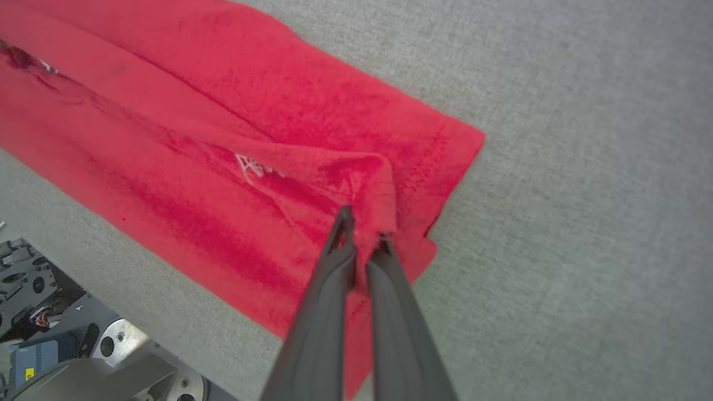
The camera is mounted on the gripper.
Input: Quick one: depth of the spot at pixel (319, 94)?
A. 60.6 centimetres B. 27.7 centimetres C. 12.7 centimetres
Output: C
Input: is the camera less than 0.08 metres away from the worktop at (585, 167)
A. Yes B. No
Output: B
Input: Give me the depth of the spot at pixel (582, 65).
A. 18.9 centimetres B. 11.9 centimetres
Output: B
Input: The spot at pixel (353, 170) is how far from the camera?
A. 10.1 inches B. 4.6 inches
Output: B
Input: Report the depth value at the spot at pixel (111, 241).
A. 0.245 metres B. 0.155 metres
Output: B
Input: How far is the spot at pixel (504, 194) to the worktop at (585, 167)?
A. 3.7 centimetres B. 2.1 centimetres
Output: A
